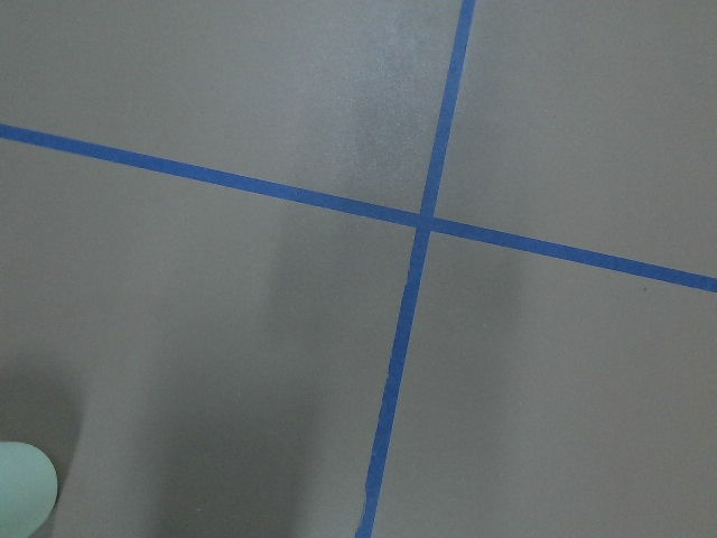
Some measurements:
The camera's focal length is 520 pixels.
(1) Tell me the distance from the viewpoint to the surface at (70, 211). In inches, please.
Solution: 14.1
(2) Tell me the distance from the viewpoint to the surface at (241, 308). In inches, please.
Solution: 13.9
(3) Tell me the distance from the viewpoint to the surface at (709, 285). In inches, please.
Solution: 14.7
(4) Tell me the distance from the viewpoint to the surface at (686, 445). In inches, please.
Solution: 13.9
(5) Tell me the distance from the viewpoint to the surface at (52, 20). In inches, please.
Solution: 15.1
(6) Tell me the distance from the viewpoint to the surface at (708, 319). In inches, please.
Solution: 14.5
